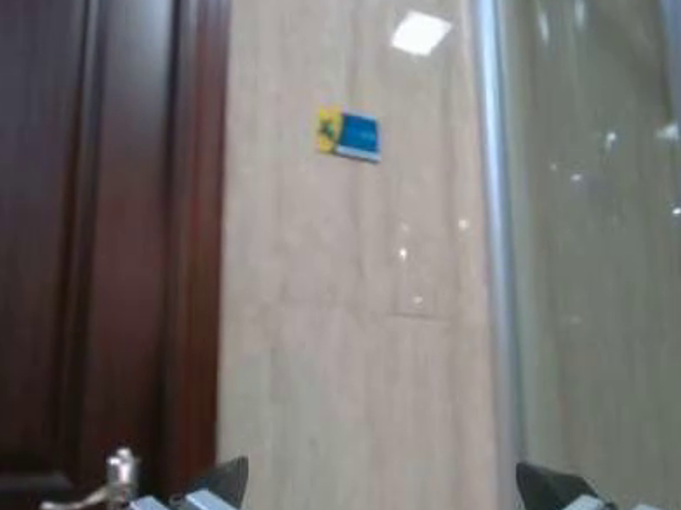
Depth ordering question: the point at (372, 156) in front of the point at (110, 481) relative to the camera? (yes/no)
No.
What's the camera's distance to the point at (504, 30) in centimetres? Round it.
113
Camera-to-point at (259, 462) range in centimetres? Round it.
82
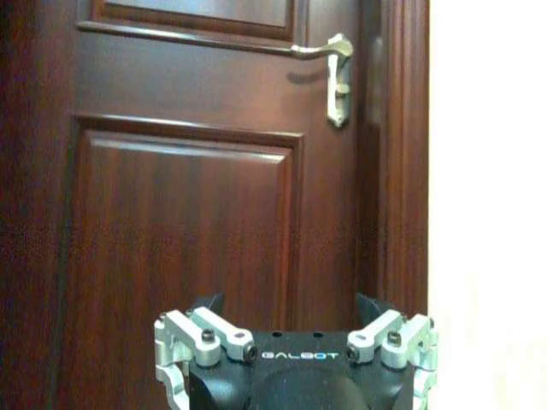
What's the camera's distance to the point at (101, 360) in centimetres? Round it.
49
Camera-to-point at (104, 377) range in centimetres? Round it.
49
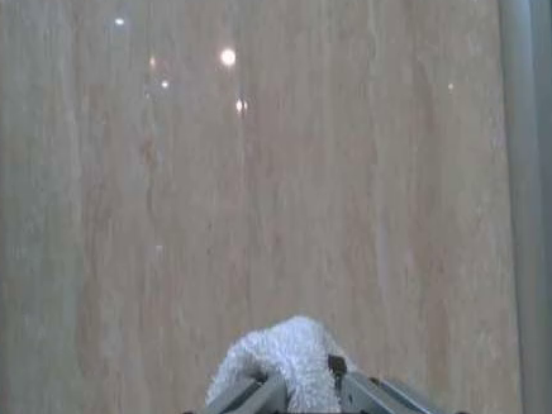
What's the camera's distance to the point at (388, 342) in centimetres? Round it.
36
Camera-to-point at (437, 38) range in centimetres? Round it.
37
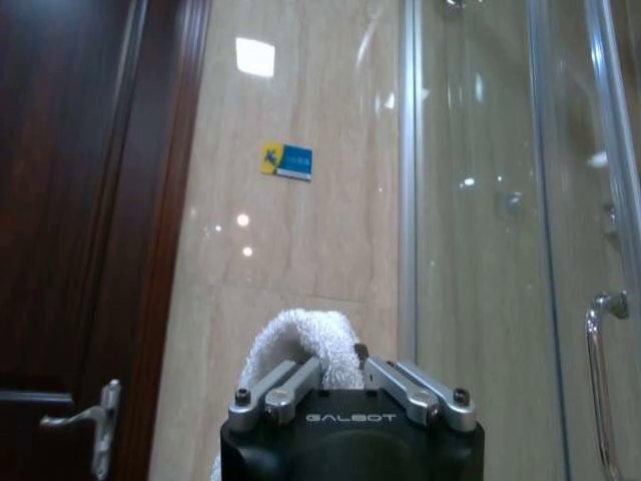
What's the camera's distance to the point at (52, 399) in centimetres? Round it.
67
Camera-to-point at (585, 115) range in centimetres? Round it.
40
